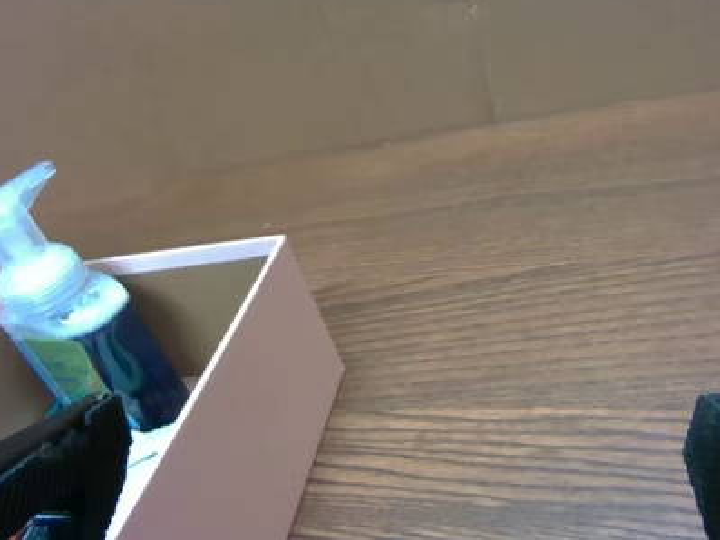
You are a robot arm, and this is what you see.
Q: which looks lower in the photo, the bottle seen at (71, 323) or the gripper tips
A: The gripper tips
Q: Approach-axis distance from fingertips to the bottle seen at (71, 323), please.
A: Approx. 0.182 metres
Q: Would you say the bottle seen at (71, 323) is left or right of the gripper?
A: Left
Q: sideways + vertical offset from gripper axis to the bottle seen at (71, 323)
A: Left 0.173 metres; down 0.109 metres
